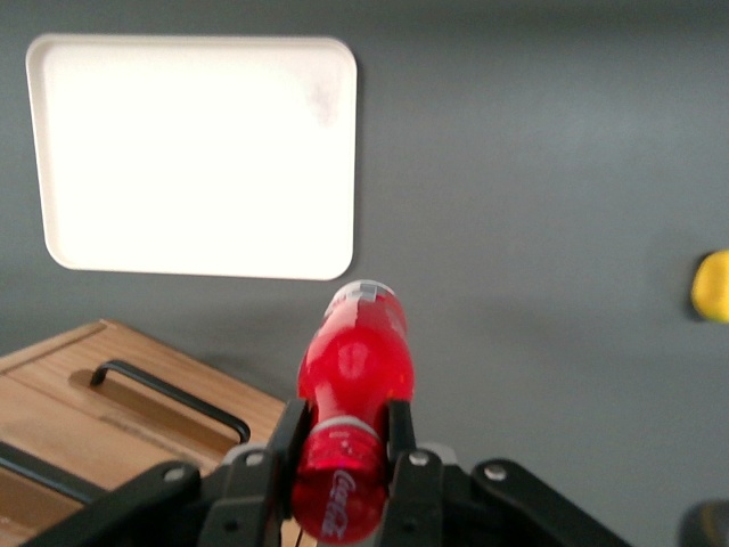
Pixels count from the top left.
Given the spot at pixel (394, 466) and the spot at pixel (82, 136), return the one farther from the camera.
spot at pixel (82, 136)
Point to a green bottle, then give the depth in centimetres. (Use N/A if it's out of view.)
N/A
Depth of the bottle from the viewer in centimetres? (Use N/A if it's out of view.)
15.7
